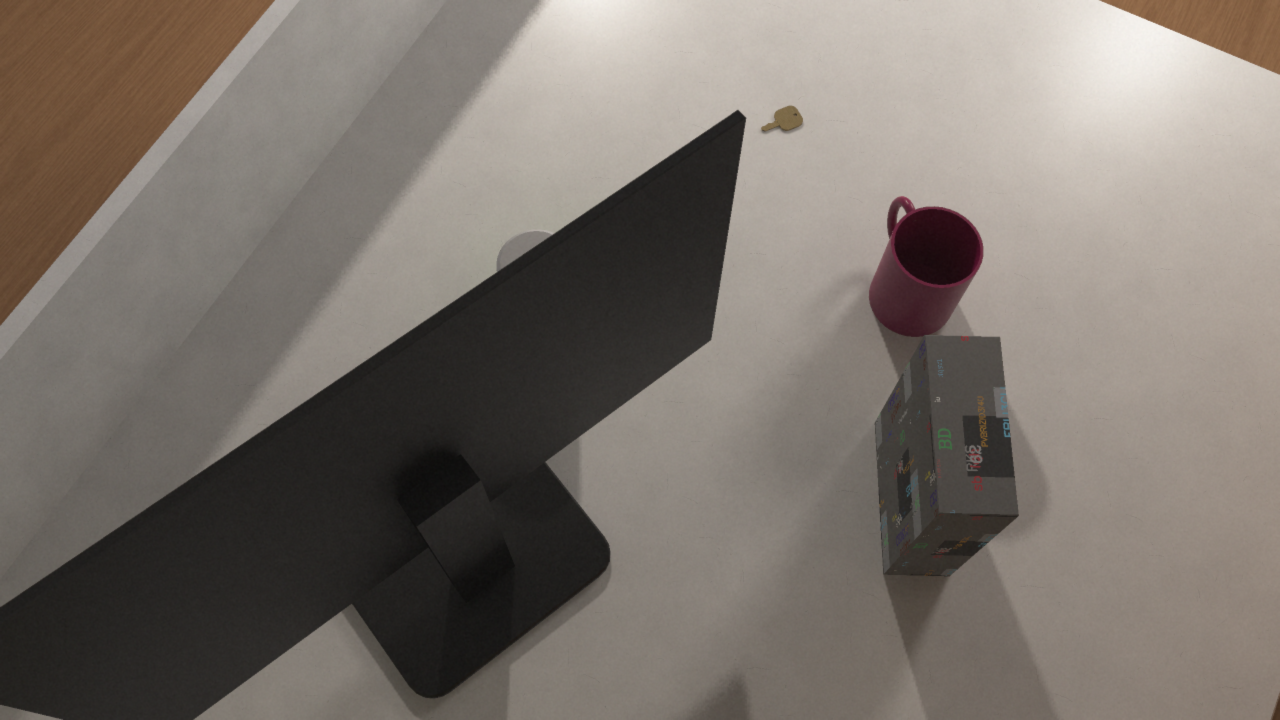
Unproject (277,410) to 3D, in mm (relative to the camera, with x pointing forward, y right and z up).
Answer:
(1149, -357, -50)

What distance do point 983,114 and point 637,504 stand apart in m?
0.59

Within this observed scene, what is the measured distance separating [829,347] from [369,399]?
2.008 feet

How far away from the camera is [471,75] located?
1.31 metres

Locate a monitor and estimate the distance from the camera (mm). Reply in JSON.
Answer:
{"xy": [387, 459], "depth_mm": 764}

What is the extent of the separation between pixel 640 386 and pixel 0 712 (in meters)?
0.64

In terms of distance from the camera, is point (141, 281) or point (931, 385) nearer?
point (931, 385)

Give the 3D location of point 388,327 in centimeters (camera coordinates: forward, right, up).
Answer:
(118.5, -25.5, 3.3)

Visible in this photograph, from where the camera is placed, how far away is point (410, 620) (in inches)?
41.74

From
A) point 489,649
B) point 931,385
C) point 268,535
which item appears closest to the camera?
point 268,535

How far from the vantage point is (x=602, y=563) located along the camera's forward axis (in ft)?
3.55

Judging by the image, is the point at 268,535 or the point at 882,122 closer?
the point at 268,535

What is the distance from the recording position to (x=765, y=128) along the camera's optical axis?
127.9 centimetres

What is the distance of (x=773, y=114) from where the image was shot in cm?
128.9

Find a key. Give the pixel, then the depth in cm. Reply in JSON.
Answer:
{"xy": [785, 119], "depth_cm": 128.4}

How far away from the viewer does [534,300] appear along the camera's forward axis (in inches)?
28.50

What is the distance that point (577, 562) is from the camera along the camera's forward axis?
1.08 metres

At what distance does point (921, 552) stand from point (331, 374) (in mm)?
592

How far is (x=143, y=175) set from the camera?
1013mm
